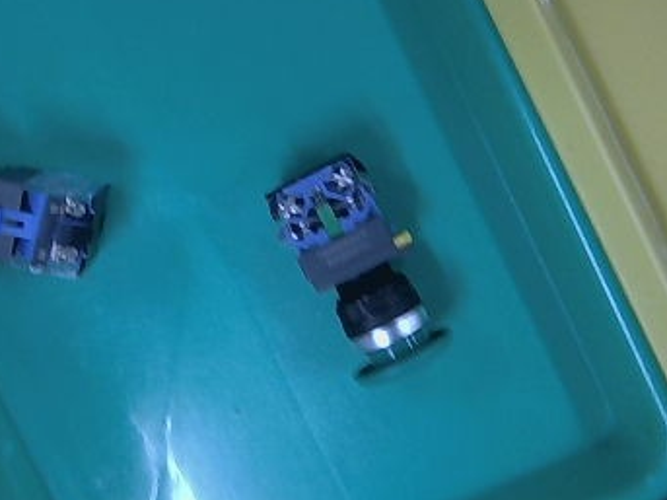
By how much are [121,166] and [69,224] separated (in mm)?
38

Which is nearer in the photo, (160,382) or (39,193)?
(39,193)

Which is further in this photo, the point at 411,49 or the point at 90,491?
the point at 90,491

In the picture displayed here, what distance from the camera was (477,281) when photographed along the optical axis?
0.336 meters

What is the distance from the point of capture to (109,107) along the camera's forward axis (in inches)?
12.94

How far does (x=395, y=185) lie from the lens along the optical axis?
33.1 cm

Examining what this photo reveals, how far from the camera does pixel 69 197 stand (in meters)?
0.301

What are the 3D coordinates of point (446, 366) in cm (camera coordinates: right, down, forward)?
(4.2, 4.3, 34.2)

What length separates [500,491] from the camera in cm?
34.8

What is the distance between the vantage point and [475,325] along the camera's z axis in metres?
0.339

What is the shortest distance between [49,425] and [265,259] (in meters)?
0.107

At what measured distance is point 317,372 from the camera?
344 millimetres

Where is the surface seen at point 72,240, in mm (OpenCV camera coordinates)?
(-88, -3, 304)

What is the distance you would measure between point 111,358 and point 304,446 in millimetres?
81

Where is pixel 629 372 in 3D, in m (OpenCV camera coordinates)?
(0.103, 0.043, 0.322)

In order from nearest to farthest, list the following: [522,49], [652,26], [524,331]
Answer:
1. [522,49]
2. [652,26]
3. [524,331]

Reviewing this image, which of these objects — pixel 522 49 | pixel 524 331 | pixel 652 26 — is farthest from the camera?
pixel 524 331

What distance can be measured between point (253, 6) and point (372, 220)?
3.54 inches

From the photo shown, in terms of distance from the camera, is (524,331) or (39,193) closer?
(39,193)

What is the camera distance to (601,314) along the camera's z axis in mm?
319

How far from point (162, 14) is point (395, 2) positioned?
0.277 ft

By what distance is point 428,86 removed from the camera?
1.065 feet

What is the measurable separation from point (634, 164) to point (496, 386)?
0.313ft
